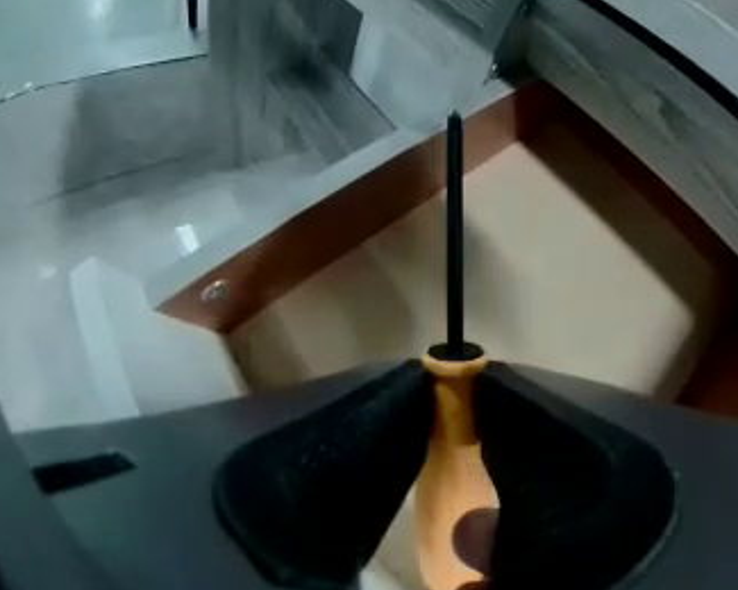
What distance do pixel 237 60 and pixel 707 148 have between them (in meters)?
0.82

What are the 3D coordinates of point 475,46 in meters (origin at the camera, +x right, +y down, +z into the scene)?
(0.046, -0.116, 0.127)

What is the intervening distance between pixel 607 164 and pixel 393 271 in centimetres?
15.6

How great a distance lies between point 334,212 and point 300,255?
0.091ft

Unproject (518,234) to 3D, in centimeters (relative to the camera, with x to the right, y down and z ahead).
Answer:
(8.2, -3.1, 17.4)

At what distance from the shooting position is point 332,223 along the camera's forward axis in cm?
15.2

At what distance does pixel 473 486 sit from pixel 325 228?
0.12 meters

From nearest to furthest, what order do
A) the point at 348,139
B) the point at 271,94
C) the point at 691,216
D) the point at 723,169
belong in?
the point at 723,169, the point at 691,216, the point at 348,139, the point at 271,94

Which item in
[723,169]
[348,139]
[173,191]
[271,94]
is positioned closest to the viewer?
[723,169]

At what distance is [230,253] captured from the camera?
0.427ft

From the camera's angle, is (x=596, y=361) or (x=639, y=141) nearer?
(x=639, y=141)

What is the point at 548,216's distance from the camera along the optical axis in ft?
0.57

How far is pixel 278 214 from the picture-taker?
0.431 feet

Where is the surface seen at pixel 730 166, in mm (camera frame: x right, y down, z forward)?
(129, -39, 73)

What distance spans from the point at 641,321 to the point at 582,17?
15.8 centimetres

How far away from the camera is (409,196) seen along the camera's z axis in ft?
0.56

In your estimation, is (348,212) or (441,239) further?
(441,239)

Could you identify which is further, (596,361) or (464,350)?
(596,361)

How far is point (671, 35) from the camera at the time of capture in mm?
40

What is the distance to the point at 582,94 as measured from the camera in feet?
0.38

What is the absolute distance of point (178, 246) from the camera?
851mm

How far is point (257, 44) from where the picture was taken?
60.9cm

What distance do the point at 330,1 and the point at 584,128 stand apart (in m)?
0.69
